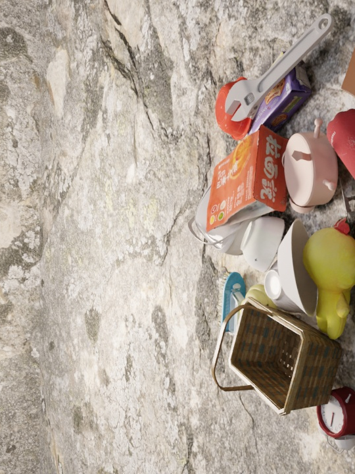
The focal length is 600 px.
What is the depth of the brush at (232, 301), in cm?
134.0
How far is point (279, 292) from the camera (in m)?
1.145
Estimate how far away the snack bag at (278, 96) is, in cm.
119.2
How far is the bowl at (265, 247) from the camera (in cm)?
120.0
